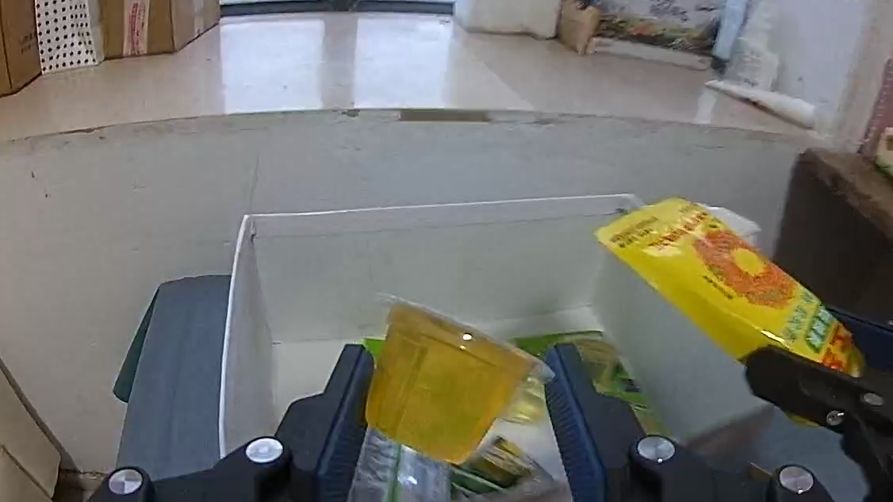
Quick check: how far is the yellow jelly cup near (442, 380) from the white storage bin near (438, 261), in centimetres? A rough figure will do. 24 centimetres
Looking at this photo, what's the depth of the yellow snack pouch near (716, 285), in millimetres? 150 millimetres
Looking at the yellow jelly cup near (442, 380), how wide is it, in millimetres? 34 millimetres
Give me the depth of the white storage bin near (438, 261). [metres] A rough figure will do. 0.35 metres
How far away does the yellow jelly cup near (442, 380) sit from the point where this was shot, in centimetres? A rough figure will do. 11 centimetres
